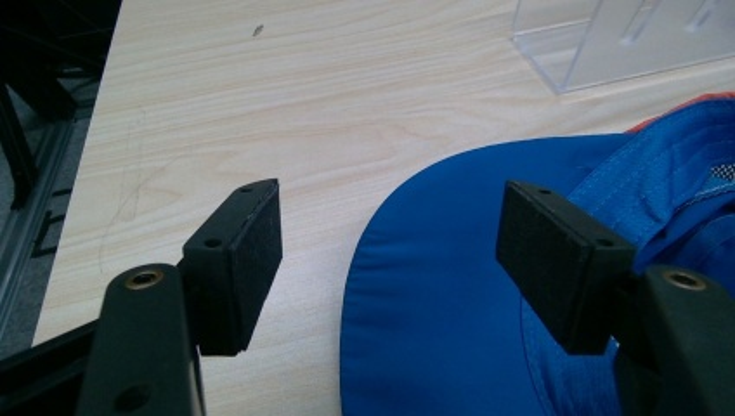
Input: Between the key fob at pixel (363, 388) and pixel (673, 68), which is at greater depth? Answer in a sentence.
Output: I don't see the key fob anywhere in the frame.
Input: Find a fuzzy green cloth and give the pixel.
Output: I can't tell, because I don't see any fuzzy green cloth.
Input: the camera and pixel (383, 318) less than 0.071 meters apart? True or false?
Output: false
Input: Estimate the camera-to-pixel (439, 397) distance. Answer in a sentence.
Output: Pixel (439, 397) sits about 0.133 meters away.
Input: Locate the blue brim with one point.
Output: (434, 286)
